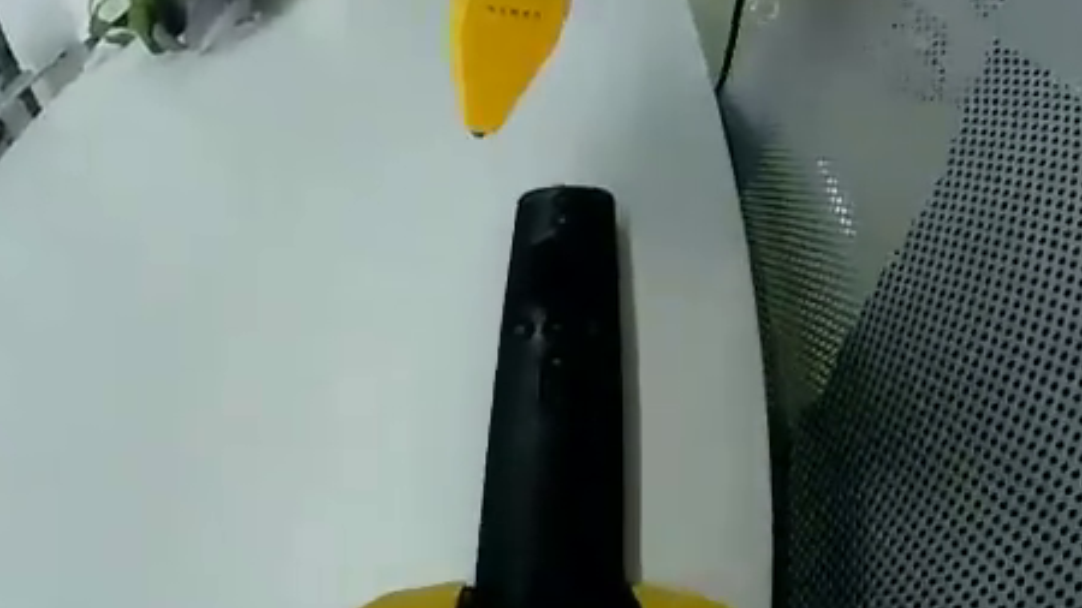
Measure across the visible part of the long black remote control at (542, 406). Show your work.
Actual span: about 3.4 cm
Edges: (494, 406), (621, 406)
Apparent span = 621 - 494 = 127 px
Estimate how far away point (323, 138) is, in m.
0.253
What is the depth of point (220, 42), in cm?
40.6
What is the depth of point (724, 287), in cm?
17.6
